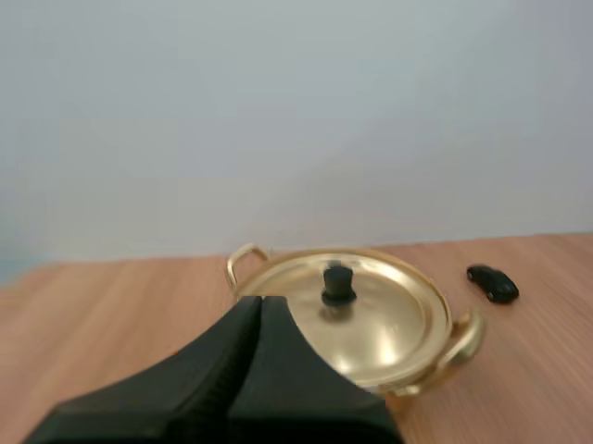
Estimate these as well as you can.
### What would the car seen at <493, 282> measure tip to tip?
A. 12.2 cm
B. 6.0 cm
B

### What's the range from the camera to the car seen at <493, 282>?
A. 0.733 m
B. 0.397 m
B

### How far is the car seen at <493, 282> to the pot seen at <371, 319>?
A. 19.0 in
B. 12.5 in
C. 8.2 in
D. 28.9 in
C

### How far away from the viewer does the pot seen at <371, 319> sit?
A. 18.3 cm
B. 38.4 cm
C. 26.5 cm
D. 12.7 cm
C

